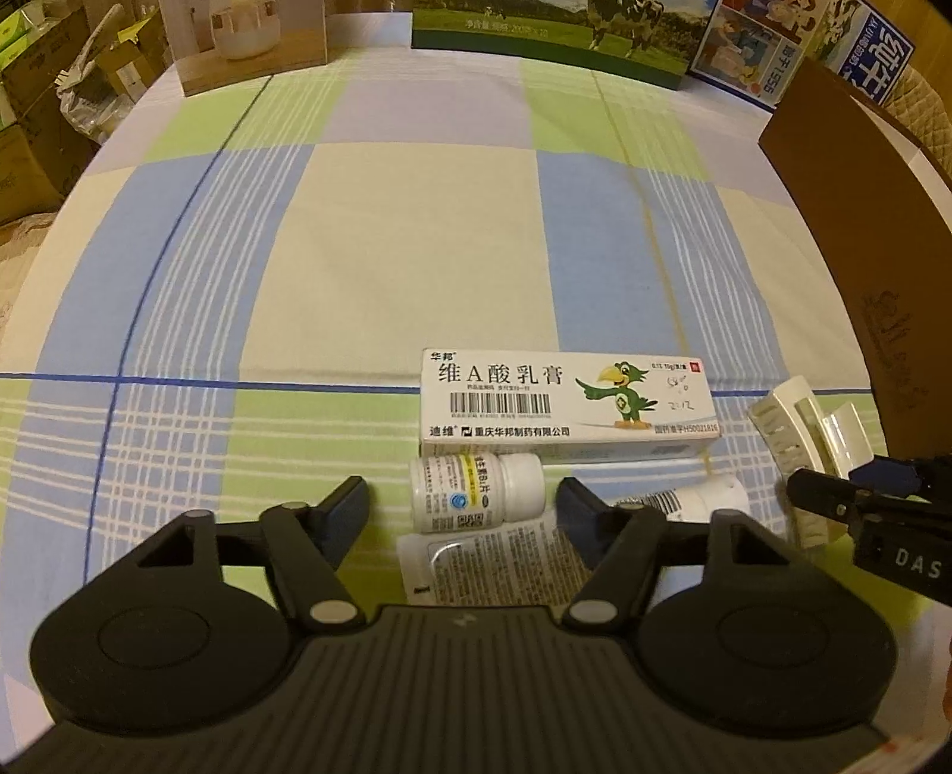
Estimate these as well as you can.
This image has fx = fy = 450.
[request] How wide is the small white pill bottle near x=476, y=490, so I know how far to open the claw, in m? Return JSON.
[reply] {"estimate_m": 0.027}
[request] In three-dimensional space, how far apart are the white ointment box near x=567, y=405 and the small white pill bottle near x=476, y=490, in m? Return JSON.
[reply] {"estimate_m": 0.048}
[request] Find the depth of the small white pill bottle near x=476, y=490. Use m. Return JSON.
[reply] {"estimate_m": 0.148}
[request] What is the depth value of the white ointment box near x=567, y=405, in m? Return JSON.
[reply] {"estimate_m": 0.166}
